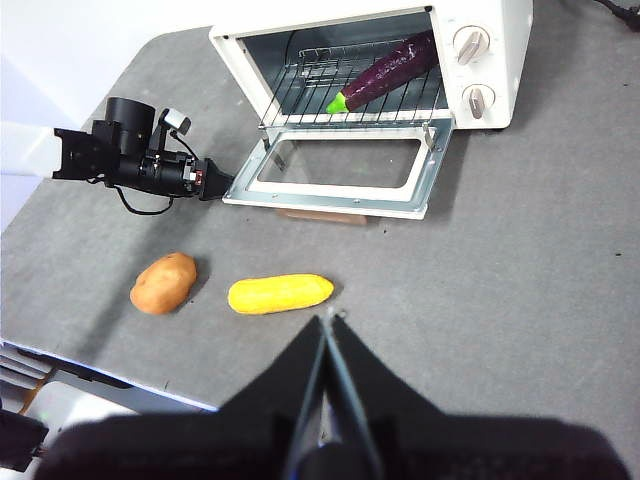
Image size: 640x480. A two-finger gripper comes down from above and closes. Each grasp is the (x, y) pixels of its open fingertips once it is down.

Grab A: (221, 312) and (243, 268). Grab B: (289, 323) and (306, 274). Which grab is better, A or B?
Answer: B

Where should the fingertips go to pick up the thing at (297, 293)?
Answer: [[273, 325], [315, 272]]

